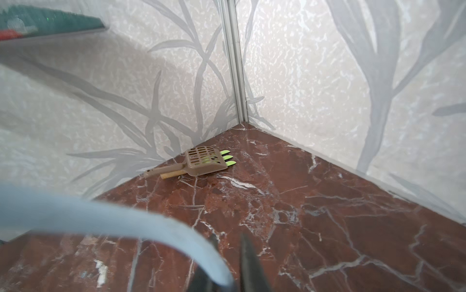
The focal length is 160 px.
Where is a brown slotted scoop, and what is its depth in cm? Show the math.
Location: (204, 160)
Edges: (143, 174), (222, 155)
Apparent size = √((222 − 143)² + (174 − 155)²) = 81 px
Physical size ≈ 19.7 cm
Distance = focal length × physical size / apparent size = 160 × 19.7 / 81 = 38.9 cm
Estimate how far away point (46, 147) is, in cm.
38.0
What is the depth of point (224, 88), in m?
0.566
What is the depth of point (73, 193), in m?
0.438
